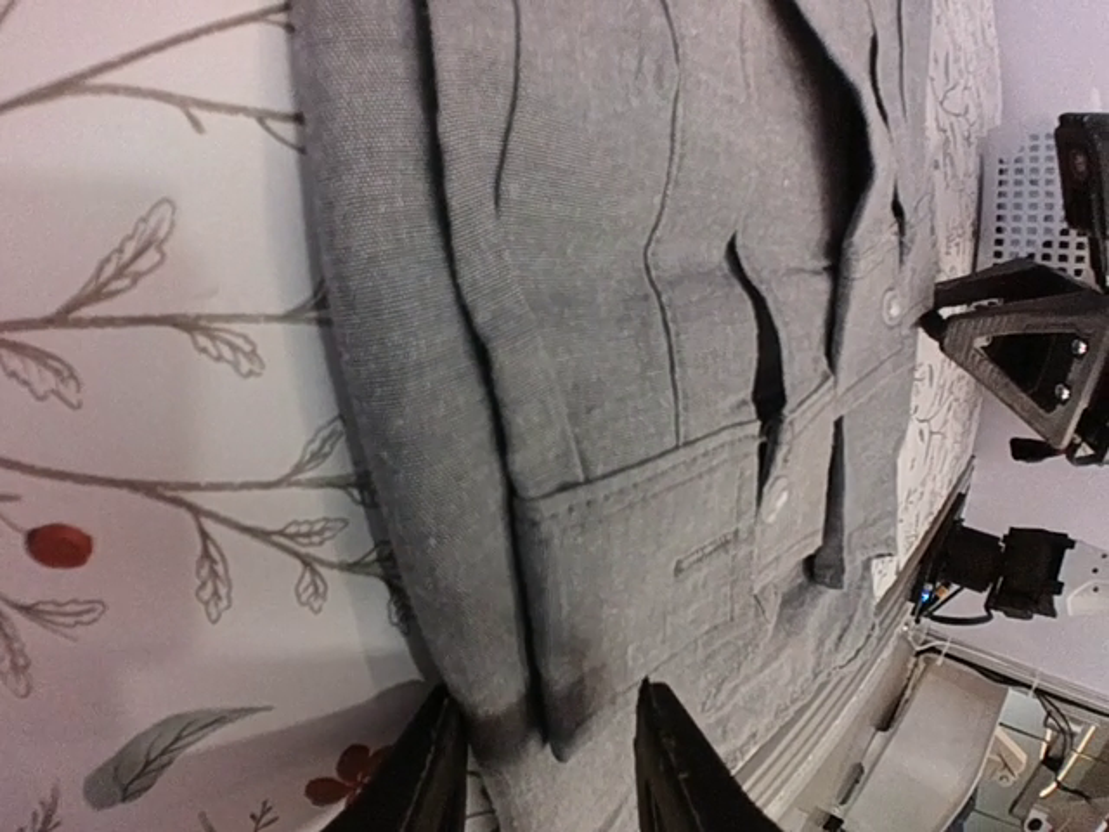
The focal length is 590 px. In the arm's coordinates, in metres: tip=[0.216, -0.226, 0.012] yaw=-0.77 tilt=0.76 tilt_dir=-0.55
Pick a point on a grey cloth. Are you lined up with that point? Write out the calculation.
Grey cloth: pixel (602, 212)
Spot straight below the gripper: (550, 706)
Gap right in the picture ≈ 0.015 m
Gap up in the picture ≈ 0.080 m
Picture right, in the arm's axes = (cos(yaw), sin(yaw)) = (cos(-0.77), sin(-0.77)) = (0.718, -0.696)
Picture up, in the arm's axes = (-sin(yaw), cos(yaw)) = (0.696, 0.718)
Move = gap right × picture right + gap up × picture up = 0.015 × (0.718, -0.696) + 0.080 × (0.696, 0.718) = (0.066, 0.047) m
New position = tip + move = (0.216, -0.226) + (0.066, 0.047) = (0.282, -0.179) m
Length of the move = √(0.066² + 0.047²) = 0.081 m
Lined up (within 0.02 m)? 0.081 ≥ 0.02, so no
